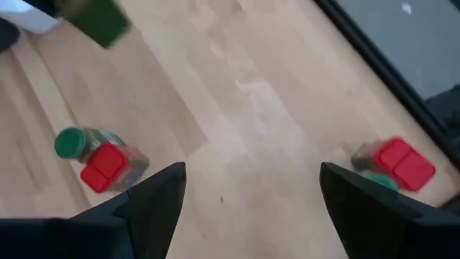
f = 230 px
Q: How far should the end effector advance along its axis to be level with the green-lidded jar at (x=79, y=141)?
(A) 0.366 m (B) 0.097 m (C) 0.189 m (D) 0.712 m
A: C
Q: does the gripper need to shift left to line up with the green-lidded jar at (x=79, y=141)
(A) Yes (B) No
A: A
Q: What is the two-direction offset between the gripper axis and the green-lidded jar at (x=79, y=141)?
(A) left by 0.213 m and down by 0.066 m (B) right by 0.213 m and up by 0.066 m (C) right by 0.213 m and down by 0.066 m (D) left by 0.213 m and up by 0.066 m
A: A
